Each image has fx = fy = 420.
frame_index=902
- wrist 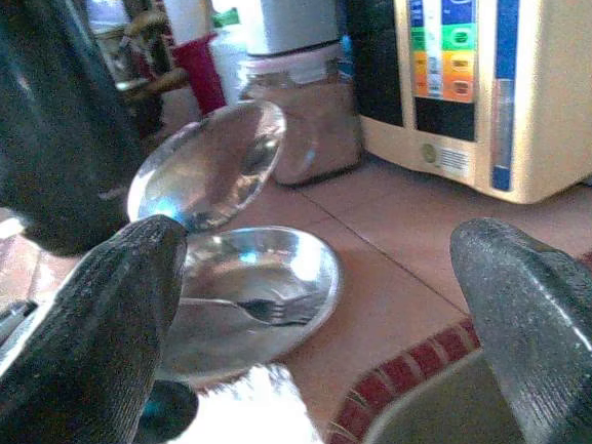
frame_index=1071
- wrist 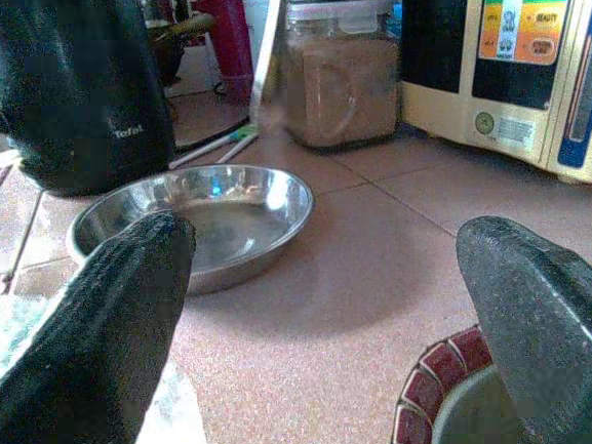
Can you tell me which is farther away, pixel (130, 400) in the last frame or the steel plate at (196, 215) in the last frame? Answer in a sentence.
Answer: Looking at pixel (130, 400) in the last frame and the steel plate at (196, 215) in the last frame, the one further back is the steel plate at (196, 215) in the last frame.
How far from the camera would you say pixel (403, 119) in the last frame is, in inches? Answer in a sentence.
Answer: The z-distance from the camera to pixel (403, 119) in the last frame is 17.4 inches.
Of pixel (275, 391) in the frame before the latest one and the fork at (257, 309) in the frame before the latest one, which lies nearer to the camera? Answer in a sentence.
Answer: For pixel (275, 391) in the frame before the latest one versus the fork at (257, 309) in the frame before the latest one, closer to the camera is pixel (275, 391) in the frame before the latest one.
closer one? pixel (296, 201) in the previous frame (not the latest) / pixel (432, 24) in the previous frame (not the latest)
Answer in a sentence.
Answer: Of pixel (432, 24) in the previous frame (not the latest) and pixel (296, 201) in the previous frame (not the latest), the one nearer the lens is pixel (432, 24) in the previous frame (not the latest).
